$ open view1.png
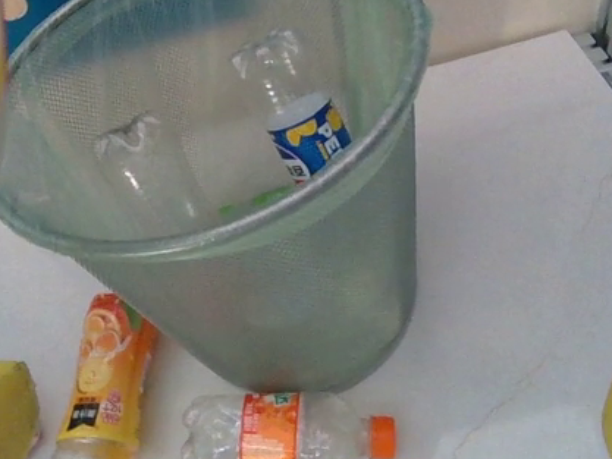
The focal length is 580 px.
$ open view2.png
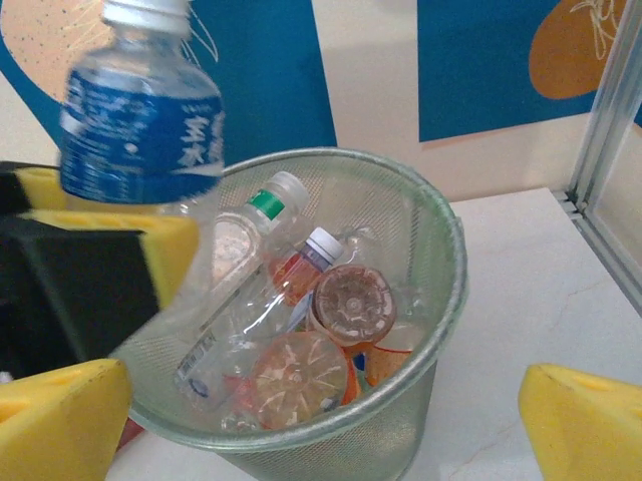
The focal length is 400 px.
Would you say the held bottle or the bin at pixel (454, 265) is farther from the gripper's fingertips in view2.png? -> bin
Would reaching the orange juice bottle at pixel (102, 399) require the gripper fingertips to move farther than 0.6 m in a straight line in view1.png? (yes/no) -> no
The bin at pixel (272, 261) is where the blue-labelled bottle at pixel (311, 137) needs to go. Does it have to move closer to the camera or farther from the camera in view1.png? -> closer
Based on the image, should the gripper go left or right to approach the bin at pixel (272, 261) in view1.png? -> left
